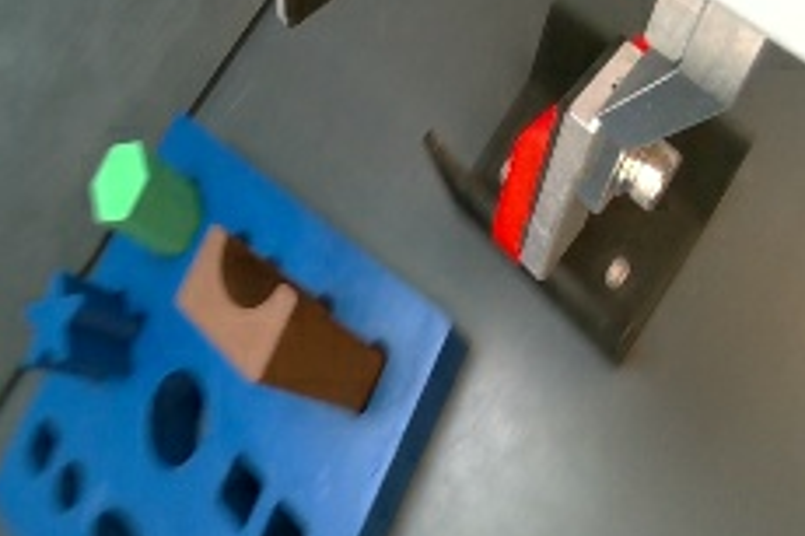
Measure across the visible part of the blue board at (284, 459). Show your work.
Physical size ≈ 18.3 cm
Edge pixels: (117, 378), (391, 512)
Size in pixels = √((391 - 117)² + (512 - 378)²) = 305 px
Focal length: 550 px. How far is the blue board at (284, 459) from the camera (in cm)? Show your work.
Distance from the camera = focal length × physical size / size in pixels = 550 × 18.3 / 305 = 33.0 cm
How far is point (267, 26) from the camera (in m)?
0.44
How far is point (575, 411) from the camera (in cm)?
29.8
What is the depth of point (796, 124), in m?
0.30
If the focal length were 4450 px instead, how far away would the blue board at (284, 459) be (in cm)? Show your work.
Distance from the camera = focal length × physical size / size in pixels = 4450 × 18.3 / 305 = 267.0 cm
